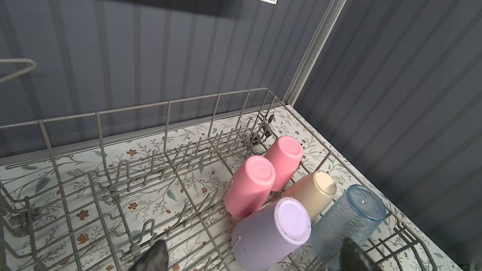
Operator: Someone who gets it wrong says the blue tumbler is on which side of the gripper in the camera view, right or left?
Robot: Left.
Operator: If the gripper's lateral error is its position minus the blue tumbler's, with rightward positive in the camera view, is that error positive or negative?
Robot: Negative.
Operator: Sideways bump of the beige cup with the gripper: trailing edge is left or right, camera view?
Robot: Left.
